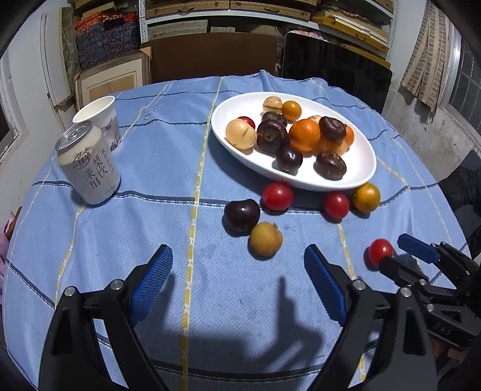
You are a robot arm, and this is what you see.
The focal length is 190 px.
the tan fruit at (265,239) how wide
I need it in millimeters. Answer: Close to 28 mm.
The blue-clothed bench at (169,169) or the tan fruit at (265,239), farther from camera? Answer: The blue-clothed bench, I'd say.
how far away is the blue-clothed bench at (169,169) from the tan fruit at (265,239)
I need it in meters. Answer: Around 0.150 m, point to point.
